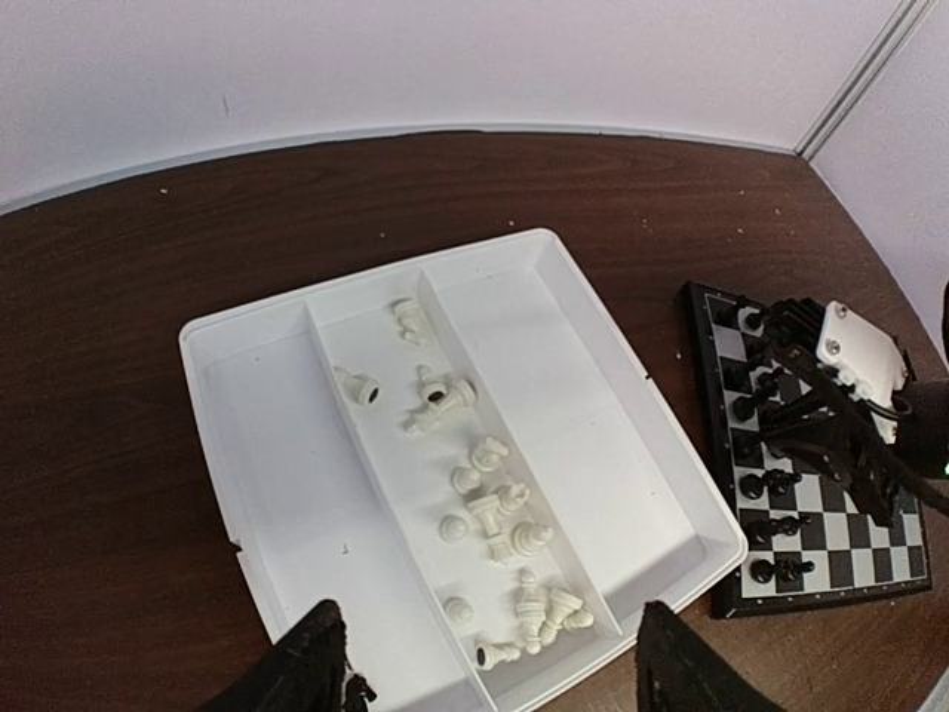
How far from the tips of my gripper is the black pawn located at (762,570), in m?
0.285 metres
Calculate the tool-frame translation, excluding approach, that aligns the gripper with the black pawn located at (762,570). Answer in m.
right: 0.187 metres; down: 0.157 metres
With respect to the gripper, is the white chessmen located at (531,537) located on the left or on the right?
right
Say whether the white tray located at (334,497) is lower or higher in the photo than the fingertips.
higher
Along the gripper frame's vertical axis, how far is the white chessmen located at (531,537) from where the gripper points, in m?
down: 0.111 metres
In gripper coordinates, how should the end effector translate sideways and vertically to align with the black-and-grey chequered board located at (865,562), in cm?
right: 31.4 centimetres; down: 18.9 centimetres
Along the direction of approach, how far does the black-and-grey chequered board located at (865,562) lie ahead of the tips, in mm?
160 millimetres
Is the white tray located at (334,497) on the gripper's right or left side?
left
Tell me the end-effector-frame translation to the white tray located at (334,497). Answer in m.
left: 0.091 metres; down: 0.092 metres; forward: 0.155 metres
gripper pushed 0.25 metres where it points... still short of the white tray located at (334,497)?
no
